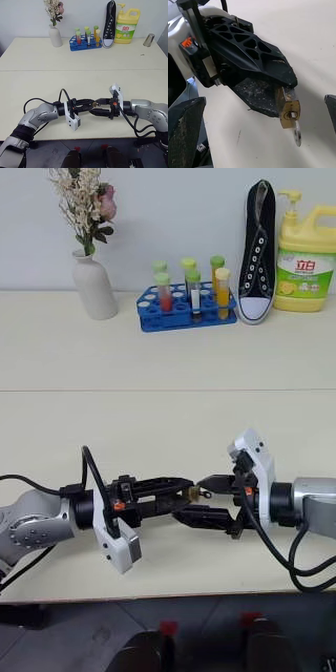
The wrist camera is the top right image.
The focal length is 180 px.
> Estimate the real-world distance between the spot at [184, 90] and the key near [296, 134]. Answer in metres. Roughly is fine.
0.10 metres
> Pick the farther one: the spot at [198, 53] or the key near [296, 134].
the spot at [198, 53]
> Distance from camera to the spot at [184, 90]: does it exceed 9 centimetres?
yep
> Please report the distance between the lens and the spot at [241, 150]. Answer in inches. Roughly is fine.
8 inches
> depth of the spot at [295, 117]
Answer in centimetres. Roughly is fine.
10 centimetres
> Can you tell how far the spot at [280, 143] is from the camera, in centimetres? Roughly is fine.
17 centimetres
